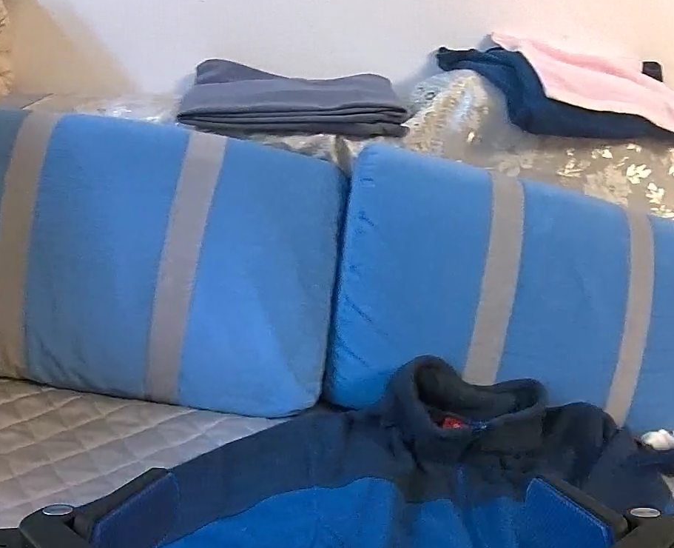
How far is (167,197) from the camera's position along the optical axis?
0.60m

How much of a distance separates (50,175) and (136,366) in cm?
25.2

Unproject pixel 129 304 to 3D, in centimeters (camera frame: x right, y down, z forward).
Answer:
(-23.9, 3.1, 59.9)

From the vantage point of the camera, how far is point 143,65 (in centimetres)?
87.1

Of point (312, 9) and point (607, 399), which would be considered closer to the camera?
point (607, 399)

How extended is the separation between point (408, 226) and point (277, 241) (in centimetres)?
15.7

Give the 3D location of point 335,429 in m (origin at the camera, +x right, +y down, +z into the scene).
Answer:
(-0.002, 0.178, 0.608)

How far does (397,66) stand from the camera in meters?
0.89

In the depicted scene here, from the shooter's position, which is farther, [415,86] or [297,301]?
[415,86]

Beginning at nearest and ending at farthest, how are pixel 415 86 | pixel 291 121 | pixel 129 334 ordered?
1. pixel 129 334
2. pixel 291 121
3. pixel 415 86

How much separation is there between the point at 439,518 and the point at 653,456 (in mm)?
301

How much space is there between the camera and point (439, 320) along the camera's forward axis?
65.2 centimetres

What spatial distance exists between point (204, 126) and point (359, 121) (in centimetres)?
20.7

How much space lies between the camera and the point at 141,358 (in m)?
0.61

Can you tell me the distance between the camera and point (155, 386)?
63.0cm

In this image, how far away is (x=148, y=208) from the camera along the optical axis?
599mm

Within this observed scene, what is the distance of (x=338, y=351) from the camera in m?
0.67
